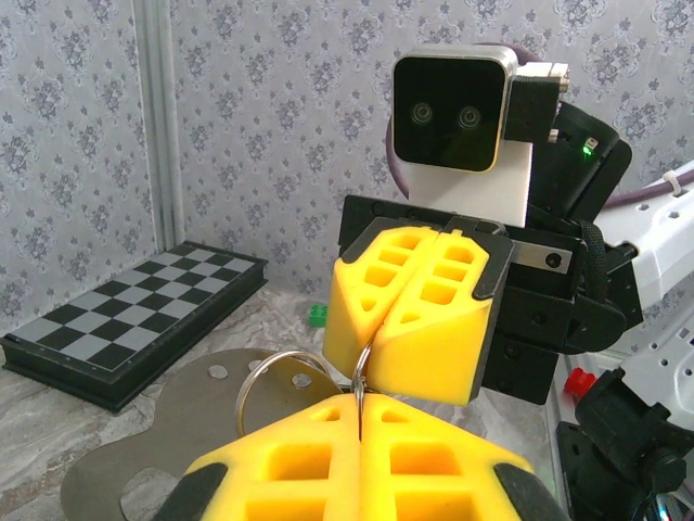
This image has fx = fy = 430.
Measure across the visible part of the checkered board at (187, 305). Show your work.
Real size ~ 36.0 cm
Edge pixels: (44, 381), (265, 264)
Size in the image = sqrt((265 - 44)**2 + (381 - 264)**2) = 250 px
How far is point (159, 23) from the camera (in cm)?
70.9
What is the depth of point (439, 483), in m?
0.06
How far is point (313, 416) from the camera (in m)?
0.08
